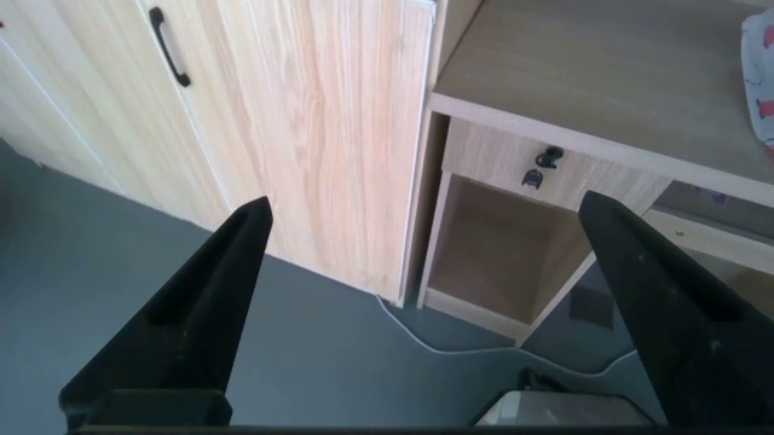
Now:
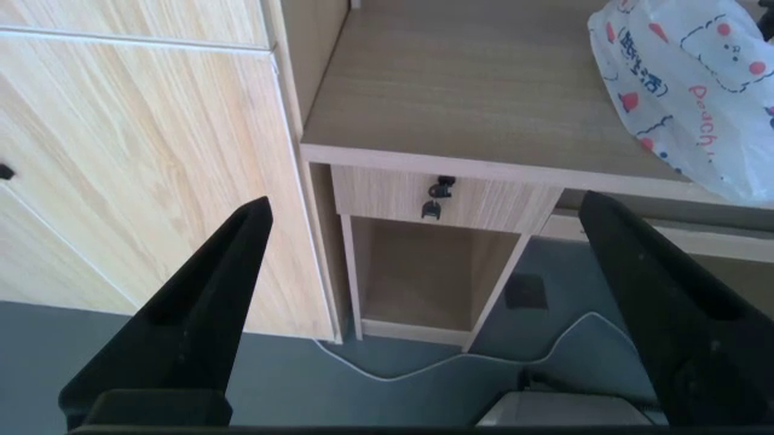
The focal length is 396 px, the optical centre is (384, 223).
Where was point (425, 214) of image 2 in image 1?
[525, 182]
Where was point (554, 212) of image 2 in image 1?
[653, 206]
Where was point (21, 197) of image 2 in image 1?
[186, 105]
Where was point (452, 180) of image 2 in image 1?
[561, 153]
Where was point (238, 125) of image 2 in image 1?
[384, 66]
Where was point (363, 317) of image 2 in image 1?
[429, 285]
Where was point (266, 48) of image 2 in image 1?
out of view
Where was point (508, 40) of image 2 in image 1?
[643, 39]
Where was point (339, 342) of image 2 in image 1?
[400, 305]
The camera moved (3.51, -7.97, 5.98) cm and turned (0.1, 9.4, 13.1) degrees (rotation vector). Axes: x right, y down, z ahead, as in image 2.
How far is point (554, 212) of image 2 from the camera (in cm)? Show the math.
Match in image 1: (653, 206)
Lens distortion: small
With the camera's turn undone = (653, 206) rotated by (-0.1, -9.4, -13.1) degrees = (558, 160)
Disparity in y = 160 - 212 = -52 px
Pixels from centre = 160 - 223 = -63 px
Depth = (focal length × move down - pixels from centre × move ahead) / disparity = (396 × (-7.97) - (-63) × 5.98) / (-52) = (-3156.12 - (-376.74)) / (-52) = -2779.38 / (-52) = 53.4 cm
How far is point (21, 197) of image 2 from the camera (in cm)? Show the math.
Match in image 1: (186, 105)
Lens distortion: small
With the camera's turn undone = (186, 105) rotated by (-0.1, -9.4, -13.1) degrees = (72, 154)
Disparity in x = 72 - 21 = 51 px
Pixels from centre = 72 - 384 = -312 px
Depth = (focal length × move right - pixels from centre × move ahead) / disparity = (396 × 3.51 - (-312) × 5.98) / 51 = (1389.96 - (-1865.76)) / 51 = 3255.72 / 51 = 63.8 cm
